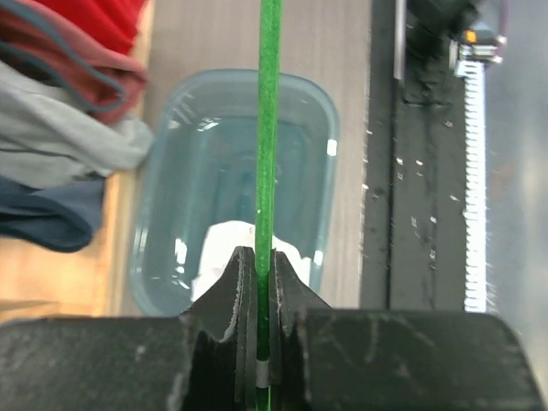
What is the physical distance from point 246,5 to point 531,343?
2.194 feet

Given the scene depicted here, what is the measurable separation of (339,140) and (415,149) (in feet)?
0.37

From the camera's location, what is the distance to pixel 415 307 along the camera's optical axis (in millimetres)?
500

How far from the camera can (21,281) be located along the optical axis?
1.826 ft

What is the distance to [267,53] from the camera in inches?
3.99

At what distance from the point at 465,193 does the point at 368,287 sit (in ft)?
0.64

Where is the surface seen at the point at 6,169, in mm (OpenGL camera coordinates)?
(-342, 46, -452)

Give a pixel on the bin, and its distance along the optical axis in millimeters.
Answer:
(204, 146), 565 millimeters

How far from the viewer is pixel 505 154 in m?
0.53

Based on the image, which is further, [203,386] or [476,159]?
[476,159]

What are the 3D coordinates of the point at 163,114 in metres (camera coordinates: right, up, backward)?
(-0.157, 0.130, -0.511)

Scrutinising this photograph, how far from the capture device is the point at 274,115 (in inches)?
4.34

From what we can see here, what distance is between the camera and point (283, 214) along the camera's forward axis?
54.0 centimetres

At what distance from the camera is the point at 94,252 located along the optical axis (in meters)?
0.56

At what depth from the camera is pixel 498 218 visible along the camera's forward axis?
0.51 metres

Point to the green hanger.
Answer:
[267, 127]

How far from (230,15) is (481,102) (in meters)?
0.43

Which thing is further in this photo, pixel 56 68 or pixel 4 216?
pixel 56 68
